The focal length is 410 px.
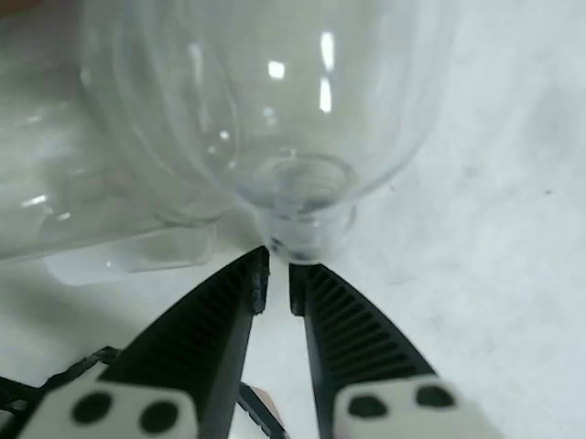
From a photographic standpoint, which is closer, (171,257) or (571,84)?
(571,84)

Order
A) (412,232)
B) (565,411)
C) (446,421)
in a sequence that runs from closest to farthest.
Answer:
(446,421) < (412,232) < (565,411)

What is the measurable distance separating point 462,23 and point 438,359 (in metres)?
0.109

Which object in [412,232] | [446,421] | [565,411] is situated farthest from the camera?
[565,411]

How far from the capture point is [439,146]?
9.3cm

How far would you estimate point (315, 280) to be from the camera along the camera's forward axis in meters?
0.117

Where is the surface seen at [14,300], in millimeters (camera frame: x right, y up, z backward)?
(-114, -32, -164)

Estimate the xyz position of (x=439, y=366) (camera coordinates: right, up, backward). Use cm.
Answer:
(4.9, -5.1, -14.5)

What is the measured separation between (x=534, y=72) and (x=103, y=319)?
16.3cm

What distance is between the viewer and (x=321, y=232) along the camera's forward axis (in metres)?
0.115

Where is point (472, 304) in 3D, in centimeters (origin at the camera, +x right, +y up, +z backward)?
(5.1, -2.5, -12.3)

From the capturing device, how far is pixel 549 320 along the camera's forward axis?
122 mm

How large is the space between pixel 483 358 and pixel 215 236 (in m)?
0.097

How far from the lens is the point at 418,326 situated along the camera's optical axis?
133 millimetres

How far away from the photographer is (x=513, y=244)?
106mm

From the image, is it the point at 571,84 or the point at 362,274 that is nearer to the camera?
the point at 571,84

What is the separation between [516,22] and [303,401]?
0.165 meters

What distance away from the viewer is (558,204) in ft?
0.319

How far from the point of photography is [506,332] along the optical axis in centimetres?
12.8

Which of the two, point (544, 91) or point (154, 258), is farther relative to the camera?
point (154, 258)

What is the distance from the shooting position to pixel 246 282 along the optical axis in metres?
0.118

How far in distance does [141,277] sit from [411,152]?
10.0 cm
